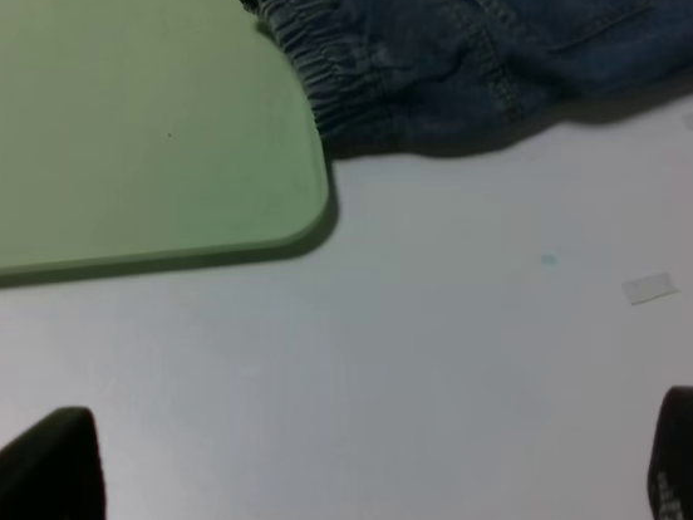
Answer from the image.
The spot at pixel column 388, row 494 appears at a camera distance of 35.0 centimeters.
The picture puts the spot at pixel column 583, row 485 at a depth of 35.4 centimeters.
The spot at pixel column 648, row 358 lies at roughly 38.7 centimeters from the camera.
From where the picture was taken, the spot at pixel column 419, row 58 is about 42.7 centimeters away.
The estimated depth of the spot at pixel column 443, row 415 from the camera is 37.0 centimeters.
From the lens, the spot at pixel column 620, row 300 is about 40.3 centimeters away.
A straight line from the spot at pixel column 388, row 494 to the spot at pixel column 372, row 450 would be 2.1 centimeters long.
